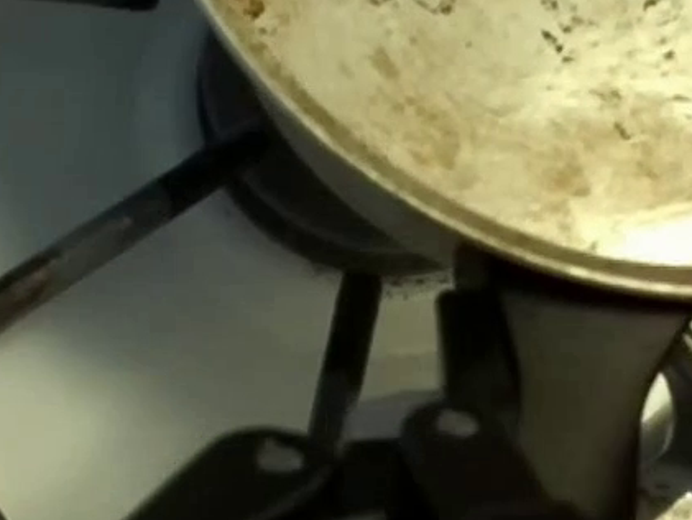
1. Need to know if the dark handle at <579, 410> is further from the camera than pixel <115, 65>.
no
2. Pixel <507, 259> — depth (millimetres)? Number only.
154
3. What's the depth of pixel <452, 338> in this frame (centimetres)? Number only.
15.0
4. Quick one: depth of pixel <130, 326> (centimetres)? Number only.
24.9
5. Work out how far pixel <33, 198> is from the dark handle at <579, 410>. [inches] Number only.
5.4
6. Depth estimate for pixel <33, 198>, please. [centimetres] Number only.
24.9
